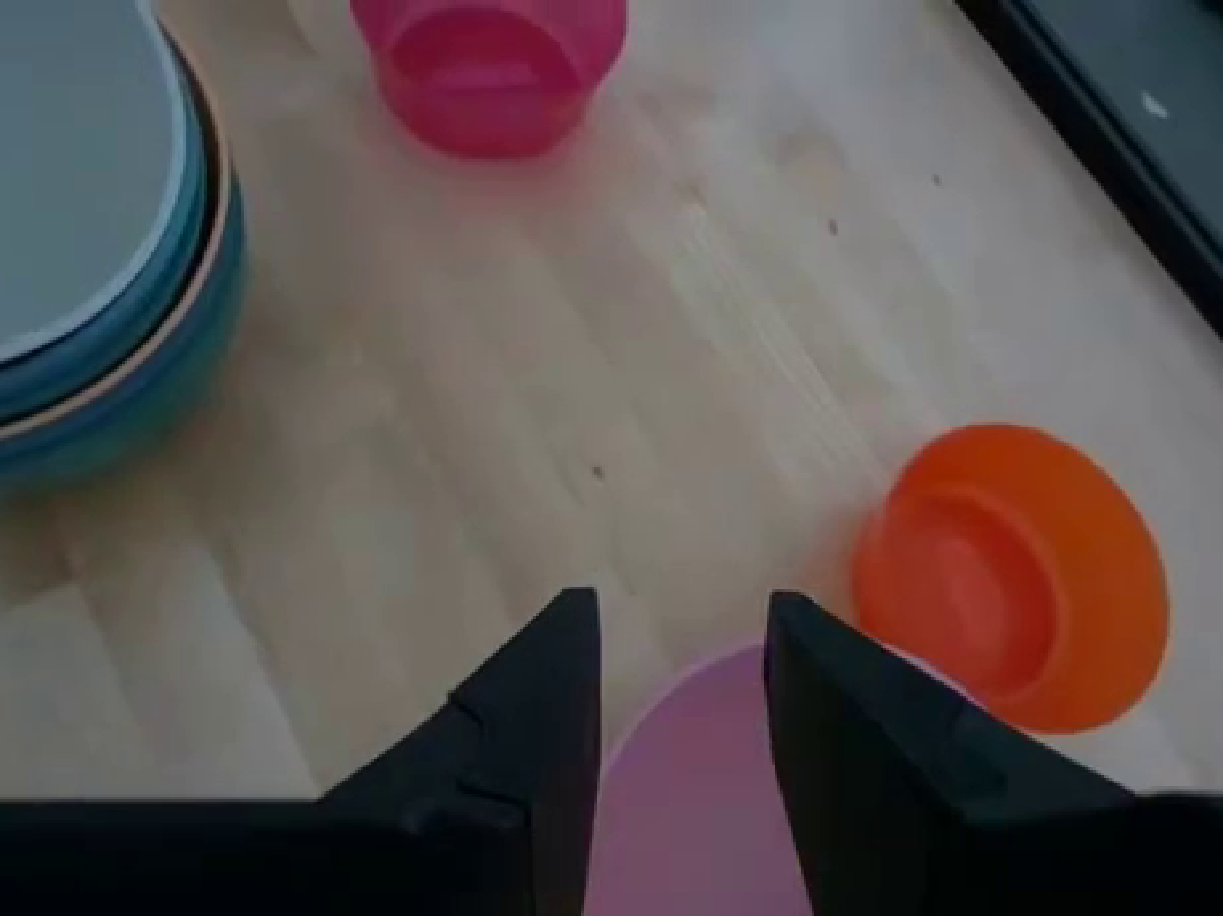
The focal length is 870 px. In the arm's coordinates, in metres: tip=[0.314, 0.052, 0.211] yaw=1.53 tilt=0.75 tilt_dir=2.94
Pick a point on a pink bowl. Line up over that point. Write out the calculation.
Pink bowl: at (704, 797)
Going straight down, the gripper lands at: (535, 755)
Offset right in the picture: about 0.059 m
Offset up in the picture: about -0.015 m
Picture right, in the arm's axes = (cos(yaw), sin(yaw)) = (cos(1.53), sin(1.53)) = (0.041, 0.999)
Picture up, in the arm's axes = (-sin(yaw), cos(yaw)) = (-0.999, 0.041)
Move = offset right * picture right + offset up * picture up = 0.059 * (0.041, 0.999) + (-0.015) * (-0.999, 0.041) = (0.017, 0.058) m
New position = tip + move = (0.314, 0.052) + (0.017, 0.058) = (0.331, 0.110) m
Distance to move = sqrt(0.017^2 + 0.058^2) = 0.060 m
Lined up to begin with (within 0.02 m)? 0.060 >= 0.02, so no
